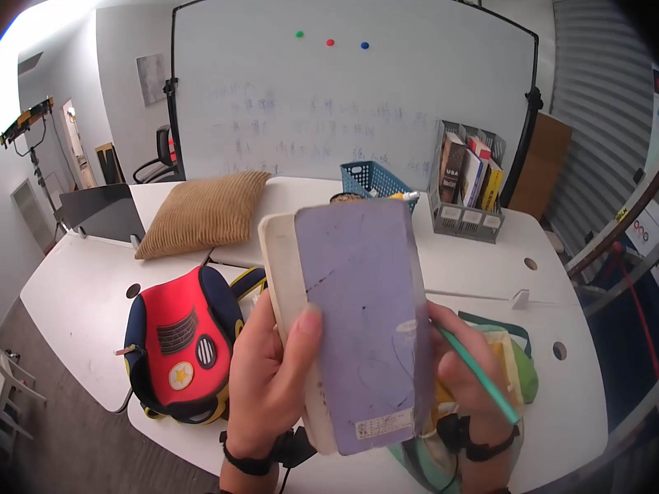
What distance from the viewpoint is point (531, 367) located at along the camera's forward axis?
1.083 feet

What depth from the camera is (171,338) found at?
42.1 cm

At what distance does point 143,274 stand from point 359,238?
73.2 centimetres

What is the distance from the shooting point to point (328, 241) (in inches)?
6.67

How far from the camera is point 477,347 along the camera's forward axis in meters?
0.177

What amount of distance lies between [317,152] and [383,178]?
0.901ft

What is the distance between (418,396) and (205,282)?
422 mm

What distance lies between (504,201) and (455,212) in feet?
1.173

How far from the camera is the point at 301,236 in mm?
166

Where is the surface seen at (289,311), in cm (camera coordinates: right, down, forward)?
(-2.6, 4.3, 16.3)

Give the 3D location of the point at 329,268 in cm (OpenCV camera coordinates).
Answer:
(0.0, 1.5, 16.9)

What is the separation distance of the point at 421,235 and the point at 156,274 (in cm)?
81.1

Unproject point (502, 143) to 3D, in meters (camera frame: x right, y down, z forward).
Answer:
(0.576, -0.351, 0.645)

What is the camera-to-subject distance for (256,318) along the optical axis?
0.521 feet

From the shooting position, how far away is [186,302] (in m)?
0.479

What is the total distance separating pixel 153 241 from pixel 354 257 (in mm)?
695

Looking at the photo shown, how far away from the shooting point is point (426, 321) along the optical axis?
217mm

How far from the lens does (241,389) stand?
5.65 inches
